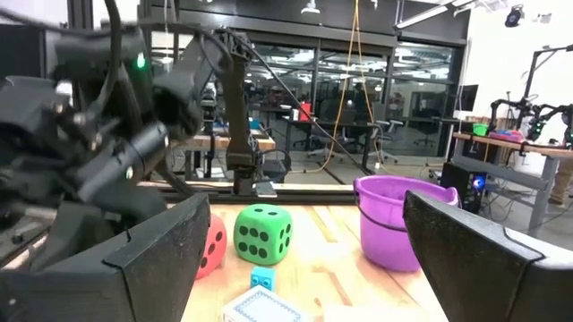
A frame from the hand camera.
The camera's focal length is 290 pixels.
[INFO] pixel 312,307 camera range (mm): 390
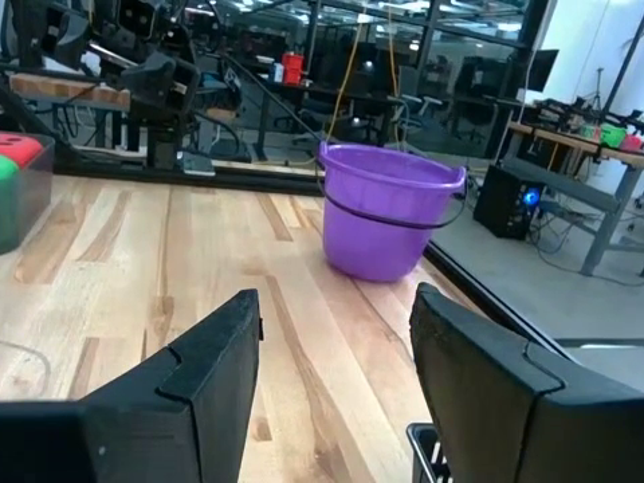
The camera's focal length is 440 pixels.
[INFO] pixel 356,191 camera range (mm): 457
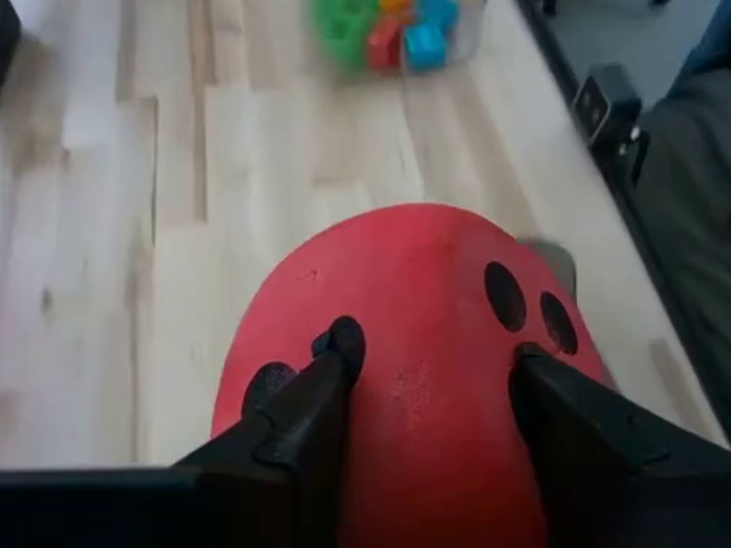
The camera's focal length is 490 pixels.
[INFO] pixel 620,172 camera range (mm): 385
